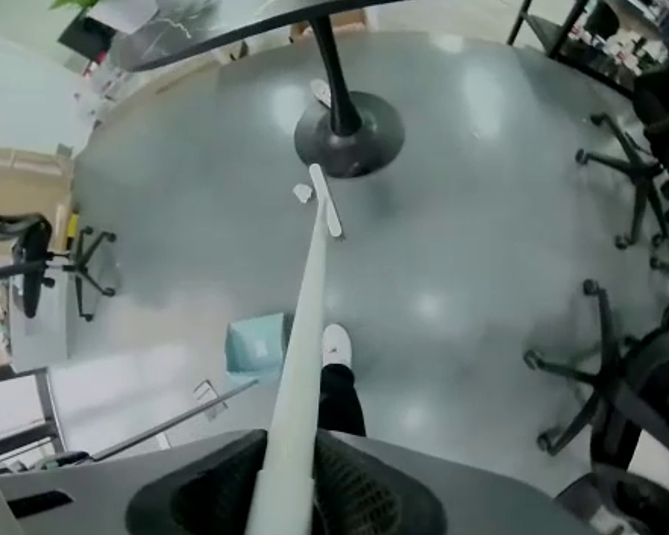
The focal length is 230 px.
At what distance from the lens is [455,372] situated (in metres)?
0.763

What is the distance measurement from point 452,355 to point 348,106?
0.972 meters

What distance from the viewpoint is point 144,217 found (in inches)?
42.19

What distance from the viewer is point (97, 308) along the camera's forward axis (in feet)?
3.432

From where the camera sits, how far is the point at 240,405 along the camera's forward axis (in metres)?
0.834

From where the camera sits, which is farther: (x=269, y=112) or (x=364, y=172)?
(x=269, y=112)

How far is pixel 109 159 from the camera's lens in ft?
4.097

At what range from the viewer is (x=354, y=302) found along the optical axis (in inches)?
33.45

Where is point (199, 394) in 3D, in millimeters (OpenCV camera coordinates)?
(-640, 602, 860)

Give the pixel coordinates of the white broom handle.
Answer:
[288, 458]

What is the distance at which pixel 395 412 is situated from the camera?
75.9cm

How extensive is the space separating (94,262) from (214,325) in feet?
3.986

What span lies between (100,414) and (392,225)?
226.2 cm

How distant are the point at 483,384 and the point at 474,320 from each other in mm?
244

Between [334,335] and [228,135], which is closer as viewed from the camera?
[334,335]

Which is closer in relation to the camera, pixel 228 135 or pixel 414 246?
pixel 414 246

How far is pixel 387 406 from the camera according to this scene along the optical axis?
0.767 m

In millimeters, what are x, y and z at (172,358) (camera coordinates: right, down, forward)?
(-815, 439, 907)
